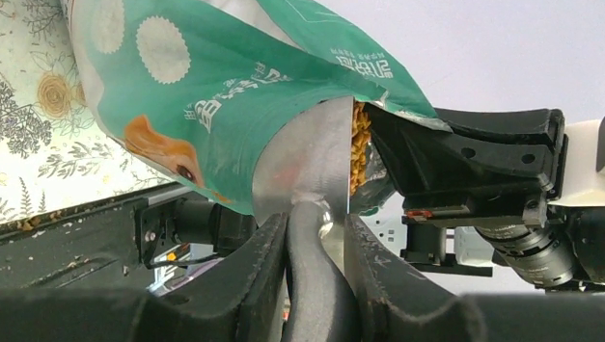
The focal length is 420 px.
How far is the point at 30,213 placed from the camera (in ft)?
1.238

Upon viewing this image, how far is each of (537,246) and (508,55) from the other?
25.08 inches

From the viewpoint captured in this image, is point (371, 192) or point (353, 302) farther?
point (371, 192)

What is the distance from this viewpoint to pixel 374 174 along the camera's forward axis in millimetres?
289

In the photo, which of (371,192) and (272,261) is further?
(371,192)

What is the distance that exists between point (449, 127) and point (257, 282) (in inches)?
8.09

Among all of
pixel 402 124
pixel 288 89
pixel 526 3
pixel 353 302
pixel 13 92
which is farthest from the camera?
pixel 526 3

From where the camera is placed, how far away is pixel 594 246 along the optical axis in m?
0.269

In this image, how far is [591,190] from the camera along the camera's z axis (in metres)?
0.224

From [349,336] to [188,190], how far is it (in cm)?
58.8

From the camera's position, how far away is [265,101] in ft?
0.607

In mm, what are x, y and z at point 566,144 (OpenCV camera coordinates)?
(166, -17, 251)

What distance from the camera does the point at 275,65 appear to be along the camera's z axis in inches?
8.13

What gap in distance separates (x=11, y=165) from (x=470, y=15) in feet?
2.605

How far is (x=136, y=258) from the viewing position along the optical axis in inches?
20.86

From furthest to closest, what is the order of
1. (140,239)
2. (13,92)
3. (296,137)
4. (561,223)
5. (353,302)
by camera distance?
(140,239) → (13,92) → (561,223) → (296,137) → (353,302)

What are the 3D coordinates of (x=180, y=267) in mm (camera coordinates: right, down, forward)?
(-183, 146, 635)

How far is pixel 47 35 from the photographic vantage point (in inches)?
15.21

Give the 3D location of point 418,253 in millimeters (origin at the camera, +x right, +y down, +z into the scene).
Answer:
(161, 115, 569)

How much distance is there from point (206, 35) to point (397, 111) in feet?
0.381

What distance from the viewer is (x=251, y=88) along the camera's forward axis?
0.200m

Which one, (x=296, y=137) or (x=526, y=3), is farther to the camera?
(x=526, y=3)

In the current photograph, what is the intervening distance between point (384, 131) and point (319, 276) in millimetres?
187
